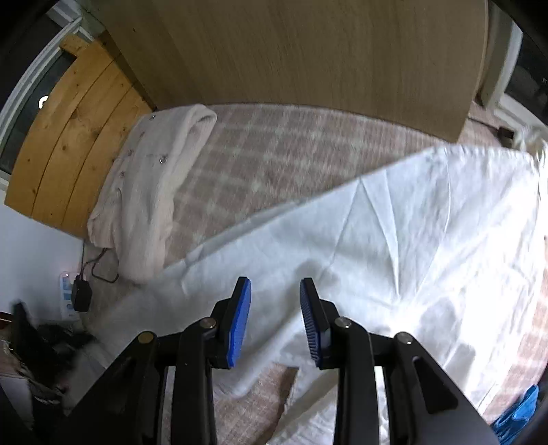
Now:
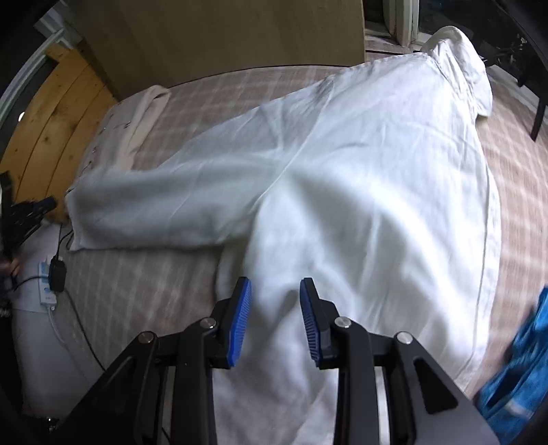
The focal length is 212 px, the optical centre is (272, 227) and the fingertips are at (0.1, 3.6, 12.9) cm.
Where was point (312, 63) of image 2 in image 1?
[402, 123]
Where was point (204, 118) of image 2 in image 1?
[269, 174]
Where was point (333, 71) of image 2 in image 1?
[424, 142]
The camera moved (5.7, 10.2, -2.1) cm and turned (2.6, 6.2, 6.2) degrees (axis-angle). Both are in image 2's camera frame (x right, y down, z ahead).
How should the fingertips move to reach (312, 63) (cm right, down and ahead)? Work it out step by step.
In image 1: (402, 123)
Lens distortion: too large to triangulate
Depth ≈ 20.9 cm
Right of the camera ≈ 5.2 cm
Down from the camera ≈ -21.3 cm
Offset = (right, down, depth) - fingertips = (5.2, -21.3, 20.9) - (0.1, 3.6, 12.9) = (5.1, -24.9, 8.0) cm
Between the fingers? no
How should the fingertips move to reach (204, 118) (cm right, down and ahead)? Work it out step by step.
In image 1: (269, 174)
Lens distortion: too large to triangulate
Depth ≈ 24.9 cm
Right of the camera ≈ -9.3 cm
Down from the camera ≈ -14.9 cm
Offset = (right, down, depth) - fingertips = (-9.3, -14.9, 24.9) - (0.1, 3.6, 12.9) = (-9.4, -18.5, 12.0) cm
Between the fingers? no
